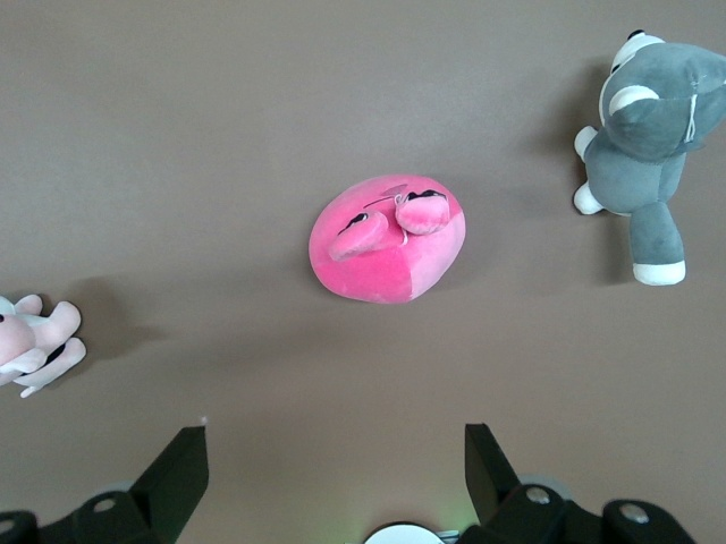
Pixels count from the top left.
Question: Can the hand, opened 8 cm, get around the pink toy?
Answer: No.

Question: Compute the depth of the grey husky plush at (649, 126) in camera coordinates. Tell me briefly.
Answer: 42.7 cm from the camera.

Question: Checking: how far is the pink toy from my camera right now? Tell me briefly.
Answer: About 44.1 cm.

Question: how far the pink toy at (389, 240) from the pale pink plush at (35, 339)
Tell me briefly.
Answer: 46.3 cm or so.

